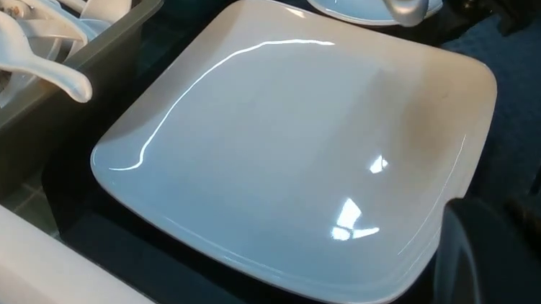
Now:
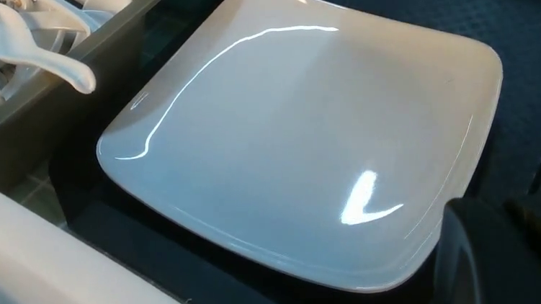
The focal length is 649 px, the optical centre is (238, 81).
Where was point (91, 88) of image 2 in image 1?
[87, 97]
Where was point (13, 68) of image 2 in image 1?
[8, 75]
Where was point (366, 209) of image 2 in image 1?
[359, 225]
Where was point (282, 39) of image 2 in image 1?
[279, 52]
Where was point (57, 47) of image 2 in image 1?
[54, 56]
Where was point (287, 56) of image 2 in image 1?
[283, 69]
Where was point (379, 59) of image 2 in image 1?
[374, 74]
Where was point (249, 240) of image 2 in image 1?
[242, 253]
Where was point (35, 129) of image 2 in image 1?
[30, 137]
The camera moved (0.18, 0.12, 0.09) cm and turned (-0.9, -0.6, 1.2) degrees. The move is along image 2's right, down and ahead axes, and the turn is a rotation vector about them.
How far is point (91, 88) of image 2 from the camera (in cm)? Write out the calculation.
Match in image 1: (87, 97)
Lens distortion: small
Corrected for the turn = (87, 97) rotated by (0.9, 0.6, -1.2) degrees = (94, 90)
Shift in x = 94 − 91 = 3 px, too small to triangulate
Depth ≈ 39.9 cm
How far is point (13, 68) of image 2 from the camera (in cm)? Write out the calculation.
Match in image 1: (8, 75)
Lens distortion: small
Corrected for the turn = (8, 75) rotated by (0.9, 0.6, -1.2) degrees = (15, 70)
Shift in x = 15 − 13 = 2 px, too small to triangulate
Depth ≈ 49.8 cm
